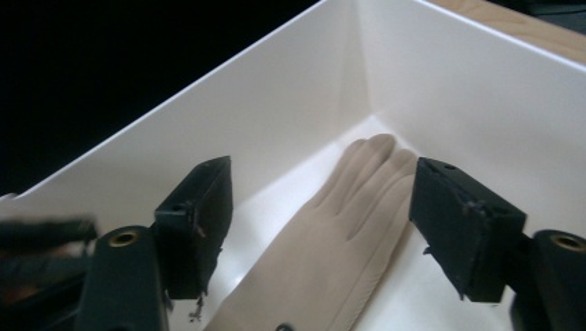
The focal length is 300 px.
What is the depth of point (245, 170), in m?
0.272
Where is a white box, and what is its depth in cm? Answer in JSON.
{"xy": [373, 66], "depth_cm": 25.0}
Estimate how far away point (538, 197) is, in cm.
17.8
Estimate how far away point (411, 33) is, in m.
0.191
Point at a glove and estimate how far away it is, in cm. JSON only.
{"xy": [306, 287], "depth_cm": 23.0}
